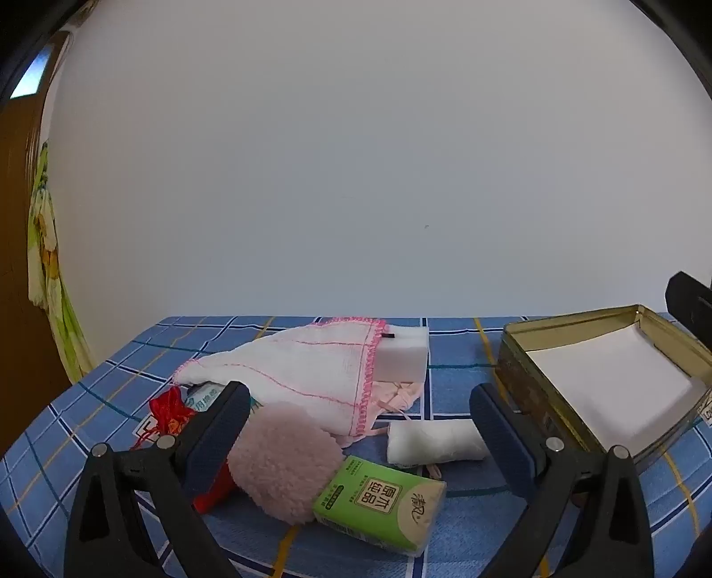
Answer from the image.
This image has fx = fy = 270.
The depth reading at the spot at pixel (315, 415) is 21.4 centimetres.
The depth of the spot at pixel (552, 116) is 25.8 centimetres.
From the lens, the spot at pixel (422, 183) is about 35.4 centimetres away.
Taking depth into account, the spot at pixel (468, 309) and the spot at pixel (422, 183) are 20.8 centimetres apart.
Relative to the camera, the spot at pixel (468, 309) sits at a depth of 41.8 centimetres.
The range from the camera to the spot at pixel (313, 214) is 40.2 centimetres.
